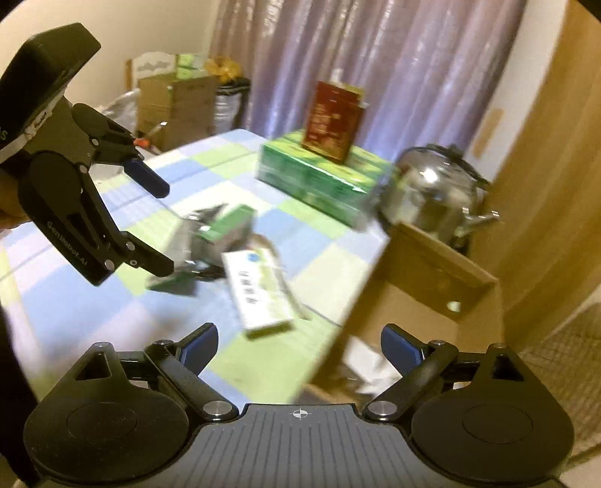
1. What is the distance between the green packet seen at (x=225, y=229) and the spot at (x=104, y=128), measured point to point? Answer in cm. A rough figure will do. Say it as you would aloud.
twenty-seven centimetres
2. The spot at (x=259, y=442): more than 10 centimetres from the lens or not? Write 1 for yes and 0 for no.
0
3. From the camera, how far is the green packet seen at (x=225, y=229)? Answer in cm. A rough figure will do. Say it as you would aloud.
forty-three centimetres
